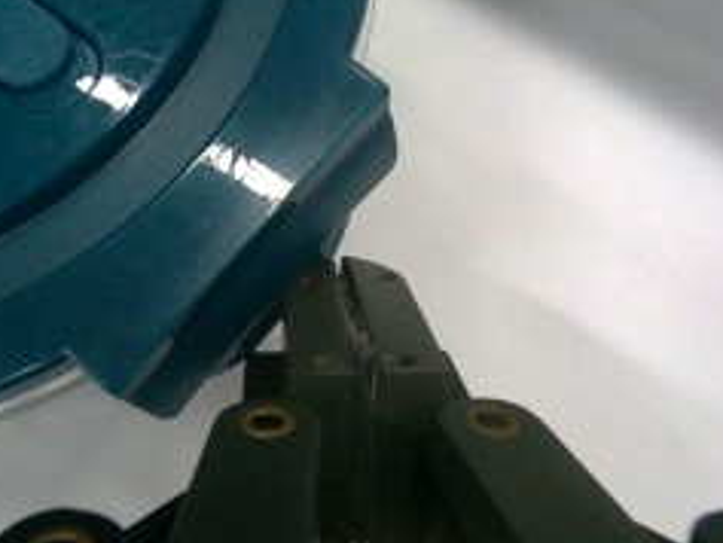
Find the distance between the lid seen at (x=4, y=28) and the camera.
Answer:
It's about 0.084 meters away.
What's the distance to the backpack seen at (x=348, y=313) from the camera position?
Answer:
I can't see the backpack here.
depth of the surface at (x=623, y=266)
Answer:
It's about 0.157 meters away.
